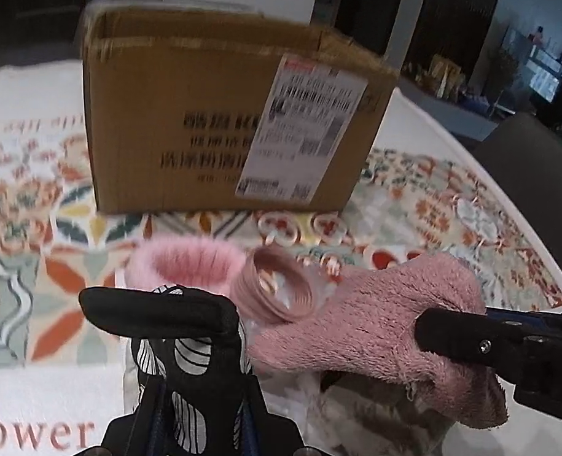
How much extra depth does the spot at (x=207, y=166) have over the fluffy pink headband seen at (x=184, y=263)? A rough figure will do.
7 cm
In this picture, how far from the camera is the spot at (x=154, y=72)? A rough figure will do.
22 cm
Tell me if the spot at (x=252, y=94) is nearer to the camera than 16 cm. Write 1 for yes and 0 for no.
0
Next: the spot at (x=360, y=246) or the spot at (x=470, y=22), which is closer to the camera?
the spot at (x=360, y=246)
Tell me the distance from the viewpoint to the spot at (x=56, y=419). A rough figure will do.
17 cm
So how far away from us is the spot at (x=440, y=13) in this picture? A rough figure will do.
221 cm
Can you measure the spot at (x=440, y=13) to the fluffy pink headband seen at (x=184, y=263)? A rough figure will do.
283 cm
